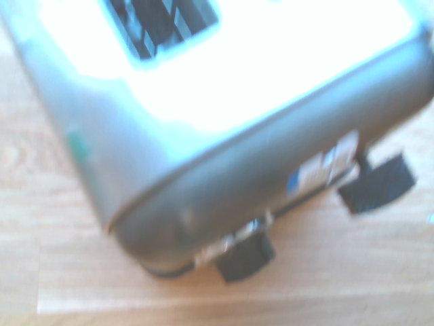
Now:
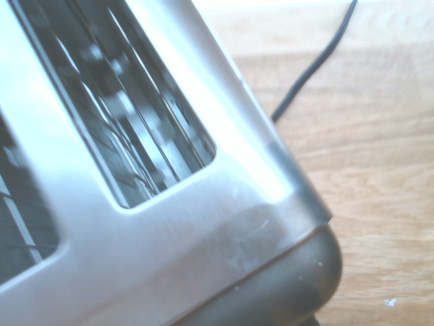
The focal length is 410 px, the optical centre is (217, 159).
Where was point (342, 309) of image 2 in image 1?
[387, 221]
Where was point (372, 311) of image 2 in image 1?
[415, 224]
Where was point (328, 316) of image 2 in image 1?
[374, 227]
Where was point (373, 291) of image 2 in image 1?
[415, 207]
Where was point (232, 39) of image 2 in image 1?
out of view
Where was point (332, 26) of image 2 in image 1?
out of view
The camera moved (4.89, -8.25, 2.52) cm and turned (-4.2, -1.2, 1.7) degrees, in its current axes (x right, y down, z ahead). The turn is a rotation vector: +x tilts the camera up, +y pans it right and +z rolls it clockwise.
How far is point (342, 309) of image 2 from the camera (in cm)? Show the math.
Match in image 1: (387, 221)
Lens distortion: small
Corrected for the turn = (387, 221) rotated by (4.2, 1.2, -1.7) degrees = (397, 186)
Parallax in y = 186 - 309 = -123 px
Pixels from centre = 186 - 159 = 27 px
Depth = (focal length × move down - pixels from centre × move ahead) / parallax = (410 × (-8.25) - 27 × 2.52) / (-123) = (-3382.5 - 68.04) / (-123) = -3450.54 / (-123) = 28.1 cm
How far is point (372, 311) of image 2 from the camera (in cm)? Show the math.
Match in image 1: (415, 224)
Lens distortion: small
Corrected for the turn = (415, 224) rotated by (4.2, 1.2, -1.7) degrees = (425, 188)
Parallax in y = 188 - 311 = -123 px
Pixels from centre = 188 - 159 = 29 px
Depth = (focal length × move down - pixels from centre × move ahead) / parallax = (410 × (-8.25) - 29 × 2.52) / (-123) = (-3382.5 - 73.08) / (-123) = -3455.58 / (-123) = 28.1 cm
